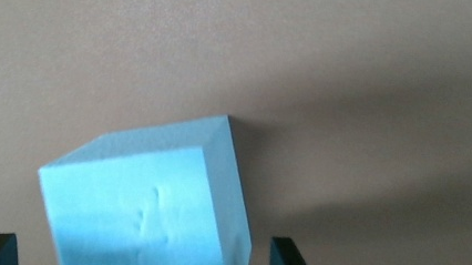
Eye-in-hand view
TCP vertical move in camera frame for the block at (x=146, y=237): up
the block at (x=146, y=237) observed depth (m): 0.13
